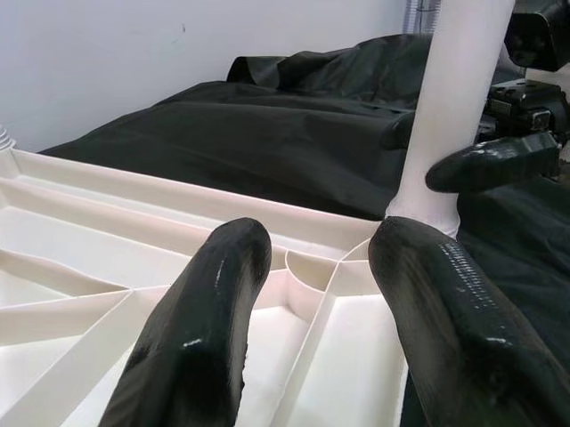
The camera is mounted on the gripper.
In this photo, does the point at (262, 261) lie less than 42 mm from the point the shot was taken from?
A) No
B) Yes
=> A
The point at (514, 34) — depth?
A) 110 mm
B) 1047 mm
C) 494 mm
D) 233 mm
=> D
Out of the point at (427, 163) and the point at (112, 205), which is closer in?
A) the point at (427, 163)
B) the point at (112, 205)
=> A
